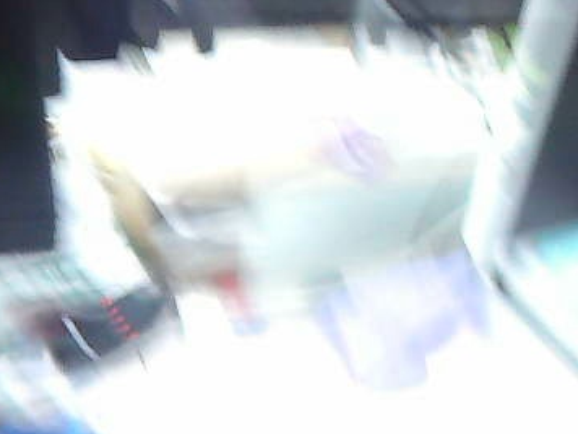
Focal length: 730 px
| the rag seen at (396, 321) depth (from camera) | 72.4 cm. |
| the spot at (575, 249) range from camera | 68.3 cm. |
| measured depth of the spot at (213, 103) | 79.4 cm. |
